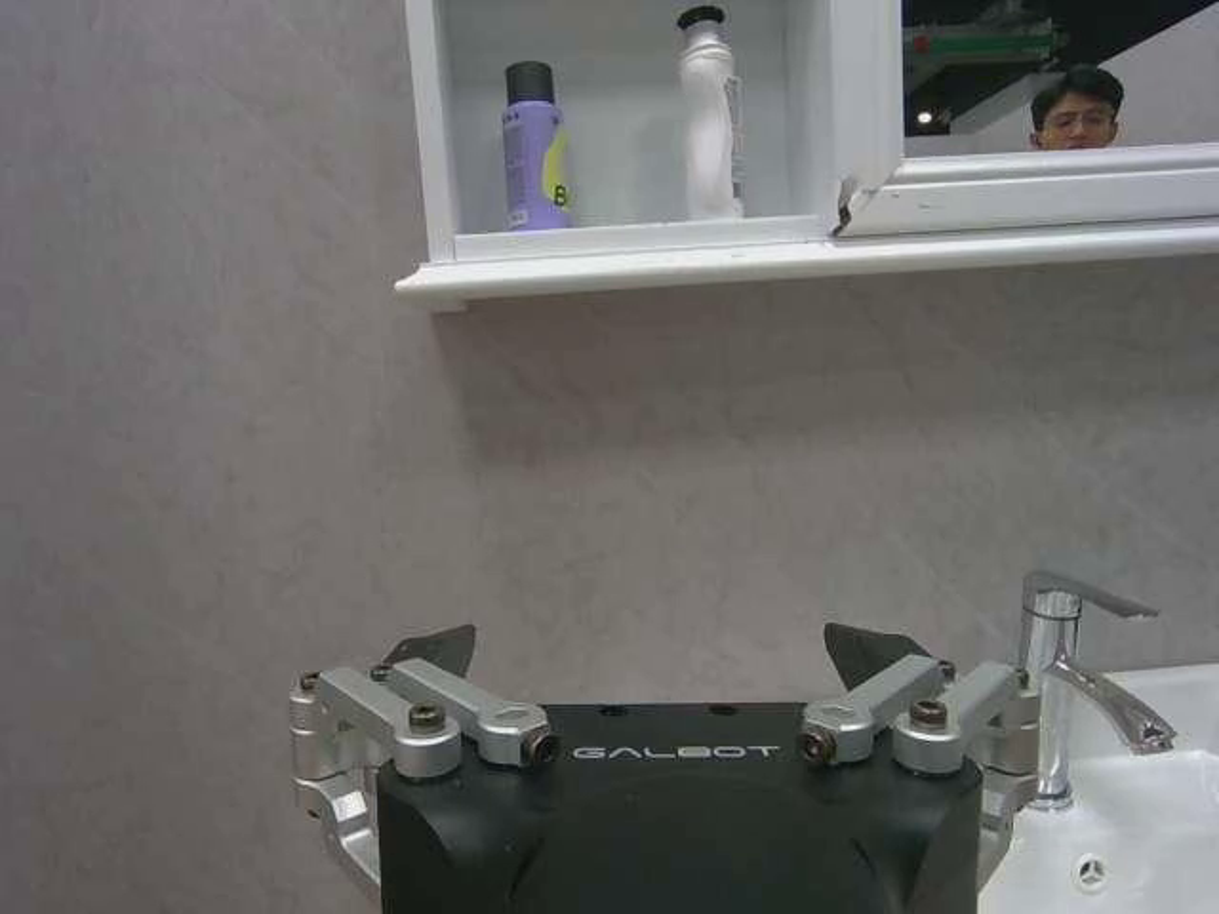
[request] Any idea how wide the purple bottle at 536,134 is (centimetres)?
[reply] 4.3 centimetres
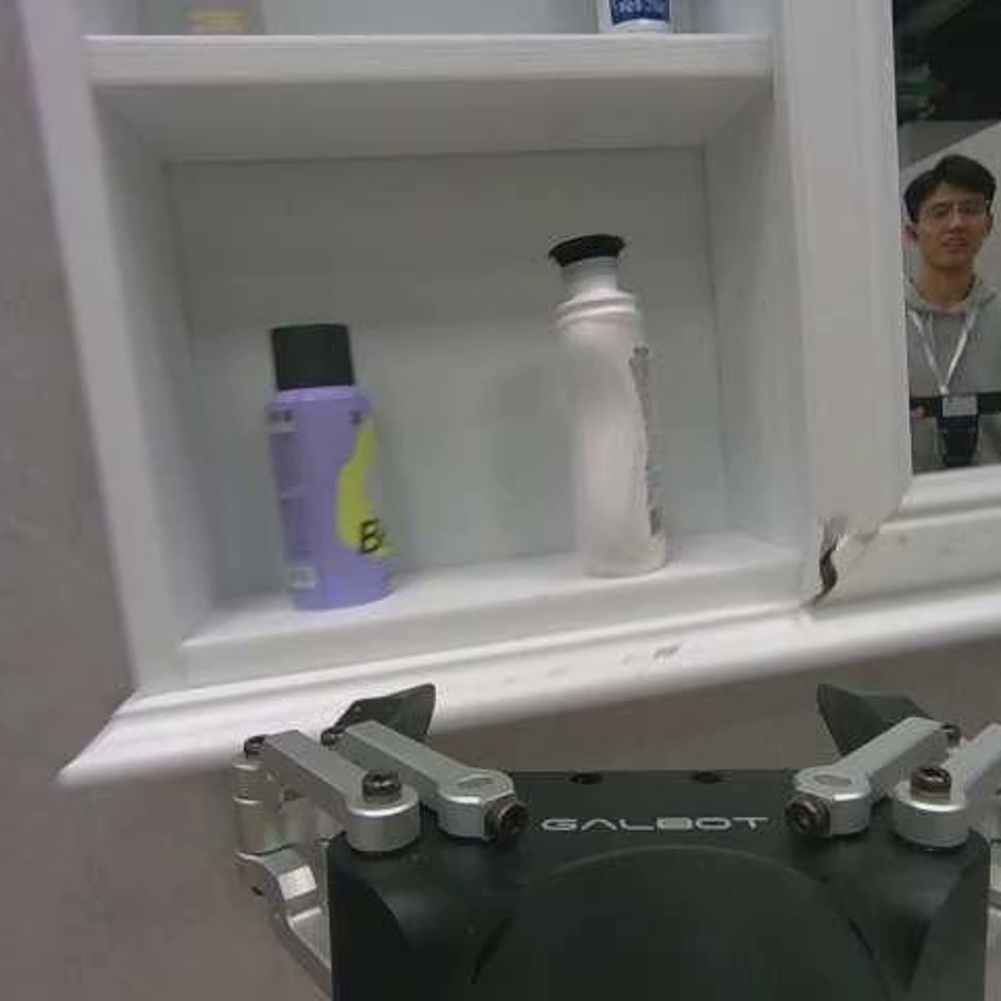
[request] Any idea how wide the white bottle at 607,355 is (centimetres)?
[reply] 3.4 centimetres
